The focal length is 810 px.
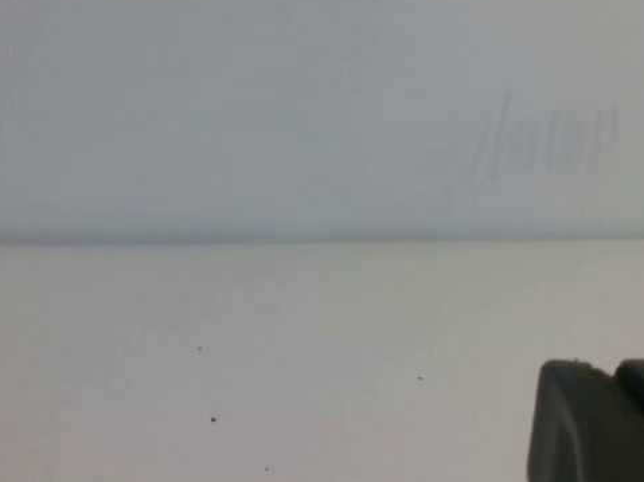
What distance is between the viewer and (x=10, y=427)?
0.441m

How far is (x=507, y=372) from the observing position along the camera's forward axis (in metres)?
0.504

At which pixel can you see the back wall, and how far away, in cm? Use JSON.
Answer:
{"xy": [270, 66], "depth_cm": 62.6}

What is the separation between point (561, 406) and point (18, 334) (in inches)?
19.58

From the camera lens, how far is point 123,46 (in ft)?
1.982

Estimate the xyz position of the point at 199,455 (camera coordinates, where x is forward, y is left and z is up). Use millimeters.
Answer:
(421, 64, -112)

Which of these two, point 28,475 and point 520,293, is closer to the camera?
point 28,475

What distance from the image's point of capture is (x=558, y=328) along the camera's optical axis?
56.0 centimetres

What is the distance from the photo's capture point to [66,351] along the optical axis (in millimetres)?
518

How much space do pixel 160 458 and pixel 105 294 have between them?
20.8cm

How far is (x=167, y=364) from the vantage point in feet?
1.656

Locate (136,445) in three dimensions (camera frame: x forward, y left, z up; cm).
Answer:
(42.9, 9.9, -10.9)

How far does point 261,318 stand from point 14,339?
165 mm

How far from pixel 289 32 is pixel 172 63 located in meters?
0.092

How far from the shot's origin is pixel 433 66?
25.42 inches

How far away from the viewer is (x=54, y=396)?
46.9 cm

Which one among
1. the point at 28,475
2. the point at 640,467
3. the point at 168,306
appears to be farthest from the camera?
the point at 168,306

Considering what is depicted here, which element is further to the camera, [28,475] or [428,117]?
[428,117]
